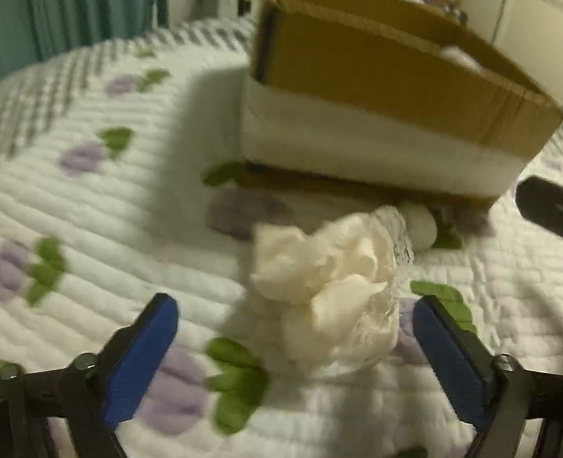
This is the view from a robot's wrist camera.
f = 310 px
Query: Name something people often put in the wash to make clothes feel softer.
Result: Fabric softener
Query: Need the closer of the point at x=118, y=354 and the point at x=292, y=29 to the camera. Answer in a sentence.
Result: That's the point at x=118, y=354.
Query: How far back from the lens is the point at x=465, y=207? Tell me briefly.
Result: Around 20.6 centimetres.
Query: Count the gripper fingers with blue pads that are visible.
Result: There are two gripper fingers with blue pads.
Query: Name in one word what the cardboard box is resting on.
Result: Quilt
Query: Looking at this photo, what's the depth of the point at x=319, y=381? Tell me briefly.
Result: Maybe 12.1 centimetres.
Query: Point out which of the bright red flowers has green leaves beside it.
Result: The flowers are purple, not bright red.
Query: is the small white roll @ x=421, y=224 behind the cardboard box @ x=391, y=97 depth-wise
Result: yes
